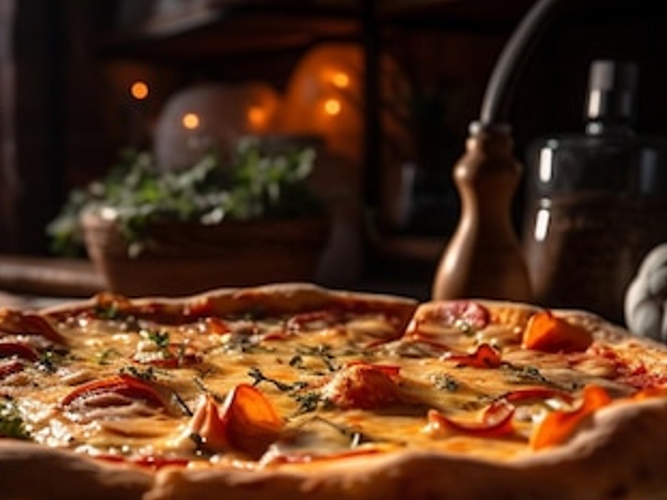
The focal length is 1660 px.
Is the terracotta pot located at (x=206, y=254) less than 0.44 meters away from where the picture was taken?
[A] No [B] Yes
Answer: A
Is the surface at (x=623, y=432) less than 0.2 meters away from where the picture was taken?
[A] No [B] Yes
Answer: A
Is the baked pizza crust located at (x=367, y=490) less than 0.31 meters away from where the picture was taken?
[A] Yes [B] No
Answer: B
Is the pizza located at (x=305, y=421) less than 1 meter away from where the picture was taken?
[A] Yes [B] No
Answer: A
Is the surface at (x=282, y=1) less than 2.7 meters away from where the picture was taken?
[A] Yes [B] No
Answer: A
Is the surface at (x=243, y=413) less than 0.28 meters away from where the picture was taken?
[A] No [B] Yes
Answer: A
